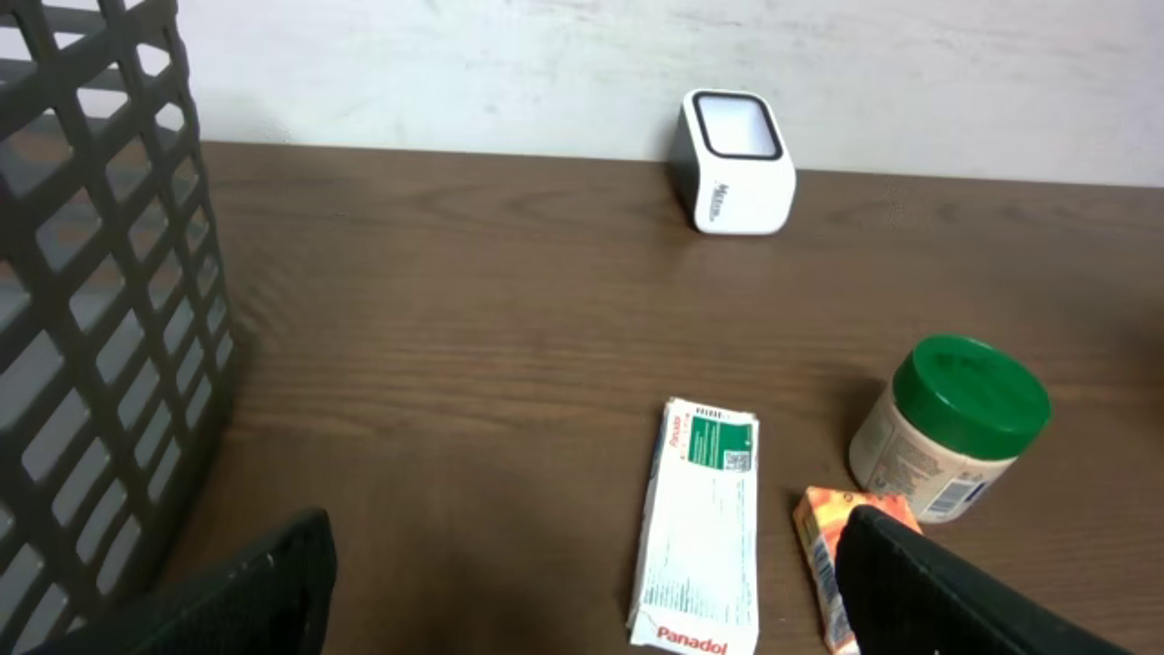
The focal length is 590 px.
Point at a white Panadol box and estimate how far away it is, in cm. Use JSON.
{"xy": [693, 603], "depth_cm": 25.1}
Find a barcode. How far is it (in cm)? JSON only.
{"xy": [955, 492], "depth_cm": 29.3}
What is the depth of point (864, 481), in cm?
32.7
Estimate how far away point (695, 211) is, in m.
0.52
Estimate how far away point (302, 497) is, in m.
0.29
